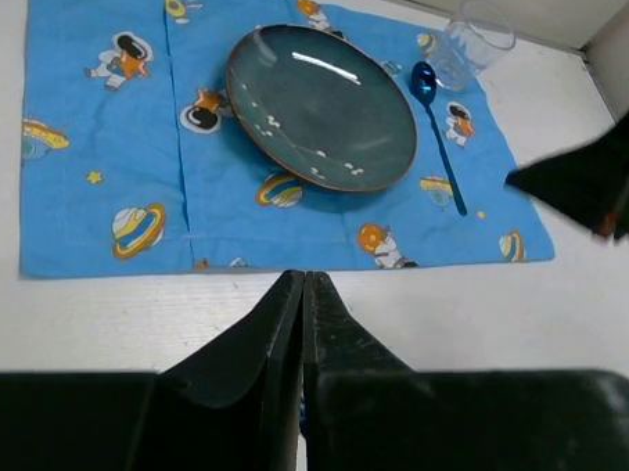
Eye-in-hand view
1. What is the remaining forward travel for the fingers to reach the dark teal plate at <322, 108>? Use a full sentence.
Moving straight along its axis, the tool tip reaches the level of the dark teal plate at <322, 108> after 37.4 cm.
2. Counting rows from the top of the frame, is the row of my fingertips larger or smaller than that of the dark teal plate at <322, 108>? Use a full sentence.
The row number is larger for the fingertips.
